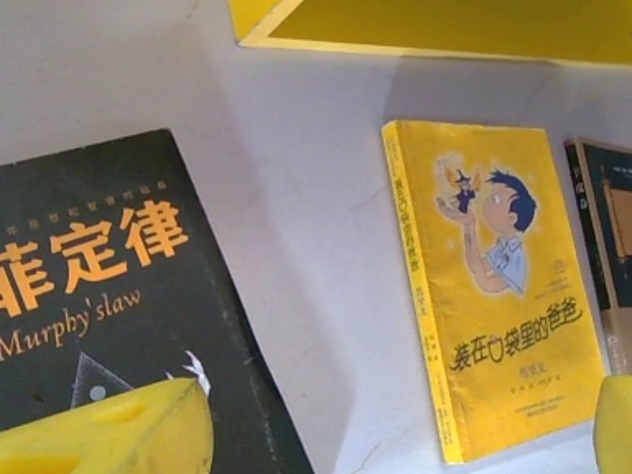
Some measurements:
Sliding the yellow book @ x=514, y=366 straight sideways out of the frame, which way is the shorter trip, right or left?
a: right
b: left
Answer: a
Between the claim that the dark book @ x=46, y=285 is further left than the yellow book @ x=514, y=366 and the claim that the yellow book @ x=514, y=366 is further left than the dark book @ x=46, y=285, which is mistaken, the first claim or the second claim?
a: the first claim
b: the second claim
Answer: b
If pixels are streamed from the bottom row upward, does the dark book @ x=46, y=285 arrive before the yellow book @ x=514, y=366?
a: no
b: yes
Answer: a
From which side should air be blown at the dark book @ x=46, y=285 to move it away from the photo's middle, right or left?
a: left
b: right
Answer: b
